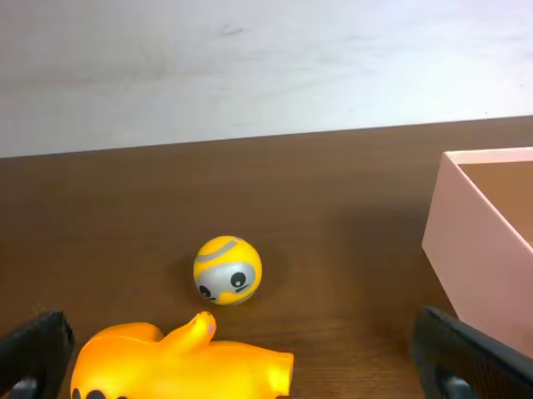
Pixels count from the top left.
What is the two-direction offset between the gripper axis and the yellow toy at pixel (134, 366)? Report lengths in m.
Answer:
0.064m left / 0.110m down
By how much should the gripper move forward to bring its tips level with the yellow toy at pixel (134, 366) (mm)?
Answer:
77mm
